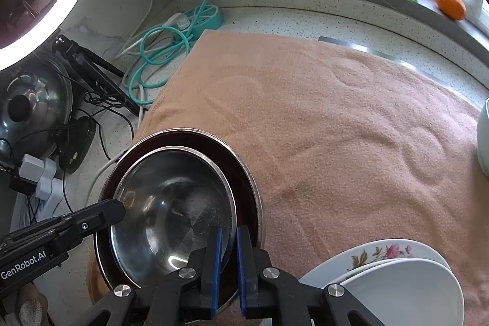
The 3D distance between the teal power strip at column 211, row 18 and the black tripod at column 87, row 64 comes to 24.9 centimetres.
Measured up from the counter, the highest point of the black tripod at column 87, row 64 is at 12.9 centimetres.
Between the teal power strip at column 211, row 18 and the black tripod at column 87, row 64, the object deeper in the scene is the teal power strip.
